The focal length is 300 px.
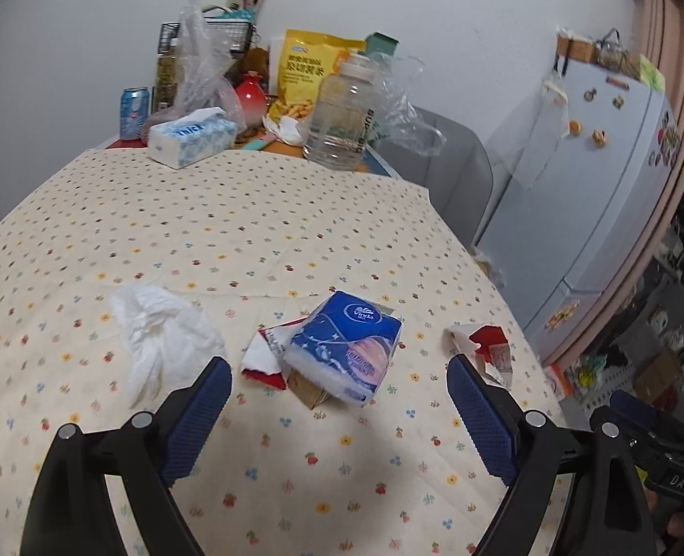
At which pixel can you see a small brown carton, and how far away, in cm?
(306, 389), 17.8 cm

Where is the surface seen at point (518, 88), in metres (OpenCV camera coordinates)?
(0.718, -0.768, 0.868)

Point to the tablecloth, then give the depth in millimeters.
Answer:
(241, 239), 295 millimeters

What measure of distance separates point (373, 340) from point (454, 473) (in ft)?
0.373

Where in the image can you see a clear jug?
(343, 113)

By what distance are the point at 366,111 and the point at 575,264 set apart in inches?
36.24

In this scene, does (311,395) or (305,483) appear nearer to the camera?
(305,483)

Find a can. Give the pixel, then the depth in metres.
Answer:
(134, 108), 0.413 metres

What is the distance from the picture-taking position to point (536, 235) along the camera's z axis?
101.4 cm

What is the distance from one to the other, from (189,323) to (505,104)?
1.292m

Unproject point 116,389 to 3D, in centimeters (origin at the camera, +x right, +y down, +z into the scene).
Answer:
(-14.5, 7.2, 14.1)

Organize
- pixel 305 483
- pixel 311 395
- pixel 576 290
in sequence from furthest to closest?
1. pixel 576 290
2. pixel 311 395
3. pixel 305 483

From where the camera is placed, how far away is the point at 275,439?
0.512ft

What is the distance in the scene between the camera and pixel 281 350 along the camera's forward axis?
0.201 metres

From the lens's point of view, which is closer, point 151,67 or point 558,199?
point 151,67

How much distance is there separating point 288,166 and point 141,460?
0.496 meters

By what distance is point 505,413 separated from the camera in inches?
2.82

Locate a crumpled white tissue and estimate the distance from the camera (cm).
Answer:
[163, 336], 15.3 cm

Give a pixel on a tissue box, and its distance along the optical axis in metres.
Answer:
(192, 137), 0.376 metres

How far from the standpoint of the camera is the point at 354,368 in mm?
154

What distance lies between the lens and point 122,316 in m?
0.174

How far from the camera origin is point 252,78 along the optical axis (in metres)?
0.570

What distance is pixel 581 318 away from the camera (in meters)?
1.078
